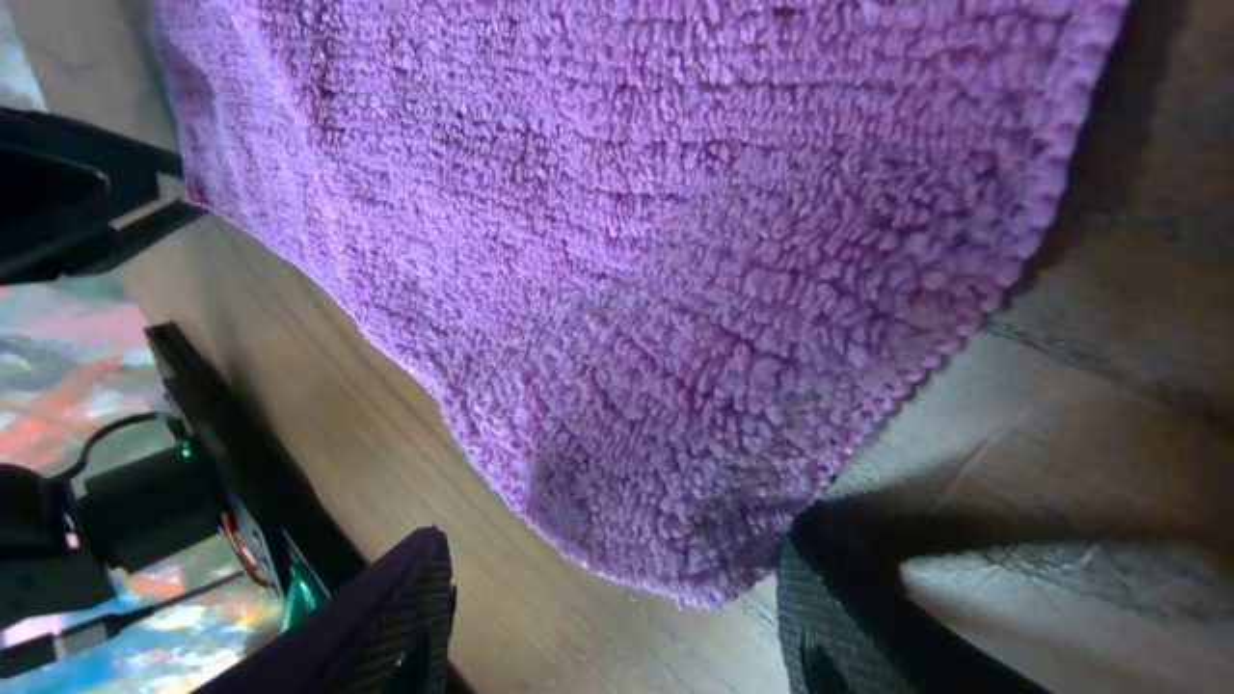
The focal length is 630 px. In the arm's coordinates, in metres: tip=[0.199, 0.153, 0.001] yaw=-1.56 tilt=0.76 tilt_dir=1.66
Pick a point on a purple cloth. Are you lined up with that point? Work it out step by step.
Purple cloth: at (670, 214)
Where the gripper would land if it went straight down: (621, 564)
Error right in the image ≈ -0.005 m, ignoring height (the point only appears right of the landing spot because of the viewpoint)
Error up in the image ≈ 0.050 m
Image right, in the arm's axes = (cos(yaw), sin(yaw)) = (cos(-1.56), sin(-1.56)) = (0.011, -1.000)
Image up, in the arm's axes = (-sin(yaw), cos(yaw)) = (1.000, 0.011)
Move = error right · image right + error up · image up = -0.005 · (0.011, -1.000) + 0.050 · (1.000, 0.011) = (0.050, 0.006) m
Target = tip + move = (0.199, 0.153) + (0.050, 0.006) = (0.249, 0.159) m
Distance to move = √(0.050² + 0.006²) = 0.050 m
Lined up (within 0.02 m)? 0.050 ≥ 0.02, so no
